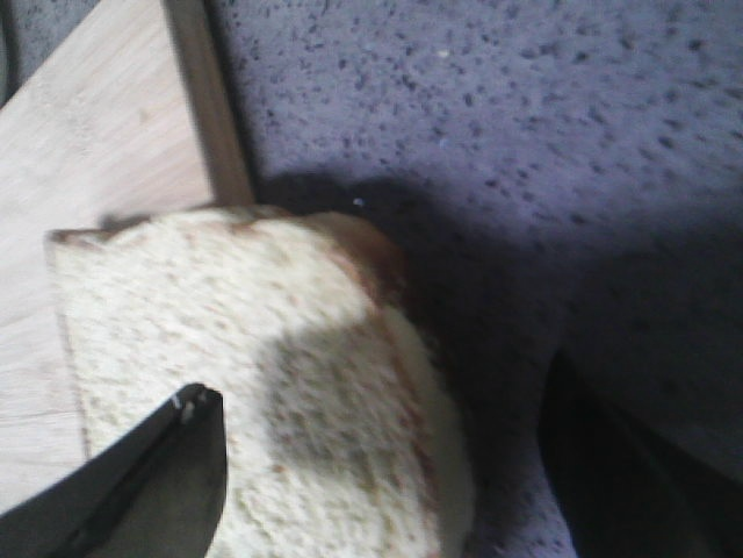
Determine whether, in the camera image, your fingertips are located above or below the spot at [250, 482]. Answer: above
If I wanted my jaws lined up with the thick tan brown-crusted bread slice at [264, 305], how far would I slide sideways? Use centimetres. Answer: 2.7 centimetres left
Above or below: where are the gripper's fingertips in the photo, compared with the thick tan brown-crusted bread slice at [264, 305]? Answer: below
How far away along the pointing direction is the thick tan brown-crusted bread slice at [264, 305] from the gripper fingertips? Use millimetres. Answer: 24 millimetres
